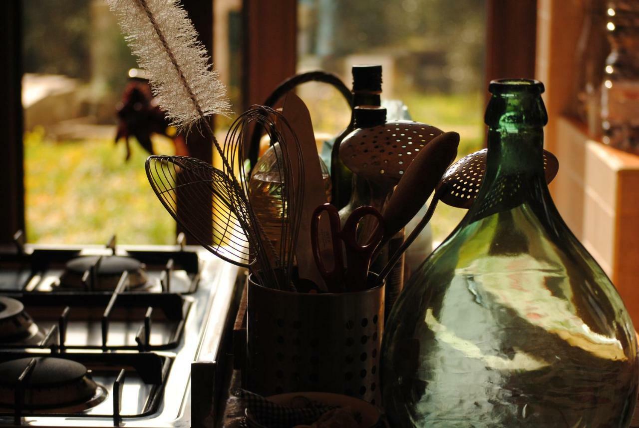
Q1. Give the depth of the perforated metal container at [314, 341] relative to the camera. Use centimeters.
A1. Approx. 105.2cm.

Q2. From the camera, how far is the large glass bottle at [360, 100]? Use centimeters.
A2. Approx. 126.1cm.

Q3. Depth reading at the perforated skimmer spoon at [460, 194]? Use centimeters.
A3. Approx. 108.5cm.

Q4. The point at [8, 315] or the point at [460, 275], farther from camera?
A4. The point at [8, 315].

Q5. please estimate depth for the point at [466, 171]
Use centimeters.
A5. Approx. 109.7cm.

Q6. Tell me how far into the scene the point at [306, 182] sits, measured from the camera. Use centimeters.
A6. Approx. 111.5cm.

Q7. Not the pixel distance, the real one: how far is the point at [460, 275] from the large glass bottle at [360, 100]? Use centimeters.
A7. Approx. 33.2cm.

